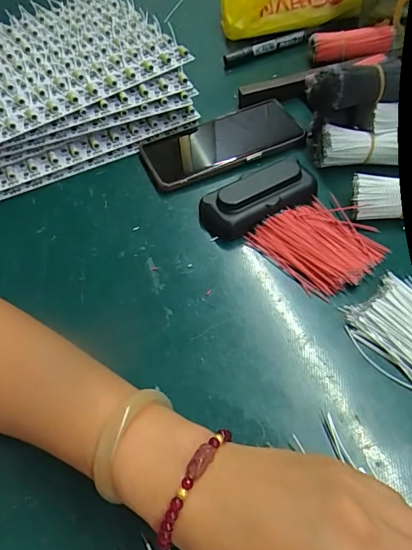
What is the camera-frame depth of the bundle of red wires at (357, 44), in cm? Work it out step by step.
Edges: (310, 47), (394, 37)
True span across the view ≈ 9.9 cm
Span in the image = √((394 - 310)² + (47 - 37)²) = 85 px
Focal length ≈ 430 px
Depth = focal length · true span / span in the image = 430 · 9.9 / 85 = 50.1 cm
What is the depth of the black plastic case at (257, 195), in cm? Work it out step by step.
Edges: (200, 226), (309, 172)
True span across the view ≈ 11.0 cm
Span in the image = √((309 - 200)² + (226 - 172)²) = 122 px
Depth = focal length · true span / span in the image = 430 · 11.0 / 122 = 38.8 cm
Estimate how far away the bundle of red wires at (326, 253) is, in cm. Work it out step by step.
Edges: (274, 214), (359, 282)
True span across the view ≈ 9.3 cm
Span in the image = √((359 - 274)² + (282 - 214)²) = 109 px
Depth = focal length · true span / span in the image = 430 · 9.3 / 109 = 36.7 cm
